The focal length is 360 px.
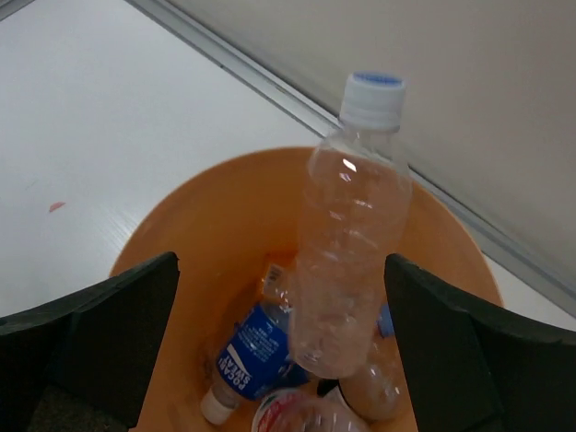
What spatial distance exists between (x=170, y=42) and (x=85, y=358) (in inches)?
24.63

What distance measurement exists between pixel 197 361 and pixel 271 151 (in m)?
0.213

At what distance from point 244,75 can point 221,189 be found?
1.253 ft

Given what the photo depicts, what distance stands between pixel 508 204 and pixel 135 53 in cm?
59.8

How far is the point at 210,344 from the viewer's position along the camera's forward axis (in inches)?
13.96

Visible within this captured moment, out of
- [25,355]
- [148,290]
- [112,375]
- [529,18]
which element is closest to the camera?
[25,355]

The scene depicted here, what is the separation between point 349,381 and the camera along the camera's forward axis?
307mm

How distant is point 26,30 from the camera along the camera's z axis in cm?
60.9

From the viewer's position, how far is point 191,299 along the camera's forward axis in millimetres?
306

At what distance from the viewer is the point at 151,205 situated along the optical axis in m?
0.491

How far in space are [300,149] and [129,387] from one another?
6.57 inches

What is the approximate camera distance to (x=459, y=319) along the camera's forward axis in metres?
0.081

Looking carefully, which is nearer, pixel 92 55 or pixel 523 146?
pixel 523 146

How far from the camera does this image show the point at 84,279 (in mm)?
452

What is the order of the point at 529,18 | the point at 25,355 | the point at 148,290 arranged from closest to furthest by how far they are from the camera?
the point at 25,355 → the point at 148,290 → the point at 529,18

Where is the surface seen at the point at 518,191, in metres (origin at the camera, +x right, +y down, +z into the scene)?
(0.263, -0.028, 0.405)

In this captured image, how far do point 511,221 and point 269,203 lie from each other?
0.346m

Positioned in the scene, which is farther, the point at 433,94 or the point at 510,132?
the point at 433,94

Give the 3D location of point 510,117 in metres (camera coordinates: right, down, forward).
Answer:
(0.216, -0.096, 0.344)

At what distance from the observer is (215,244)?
0.287 m

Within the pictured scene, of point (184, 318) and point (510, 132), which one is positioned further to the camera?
point (510, 132)

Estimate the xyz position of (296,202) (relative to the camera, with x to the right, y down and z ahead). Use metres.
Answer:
(0.006, -0.011, 0.277)

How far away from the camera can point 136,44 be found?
598 mm
